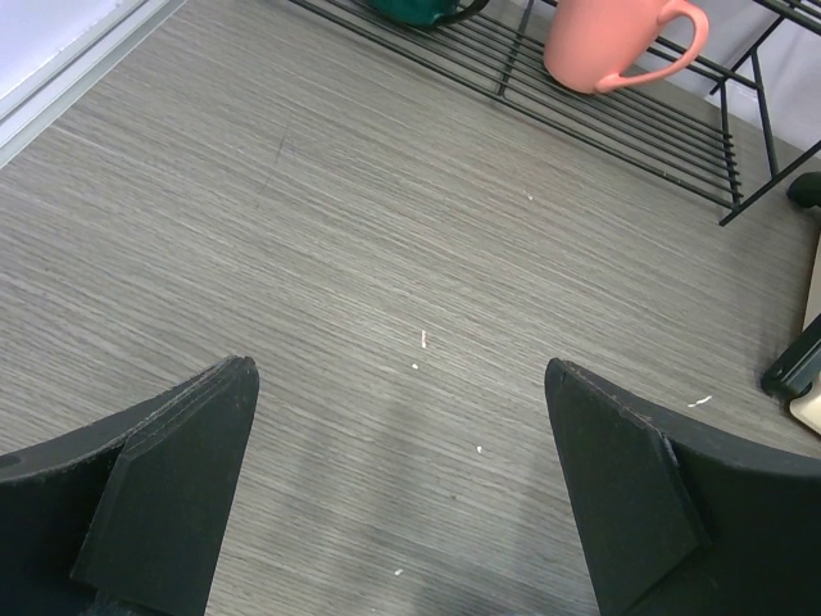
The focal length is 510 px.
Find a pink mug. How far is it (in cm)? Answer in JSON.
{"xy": [597, 37], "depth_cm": 35.8}
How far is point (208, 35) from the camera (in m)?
0.34
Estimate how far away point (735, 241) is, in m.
0.40
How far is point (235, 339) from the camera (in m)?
0.25
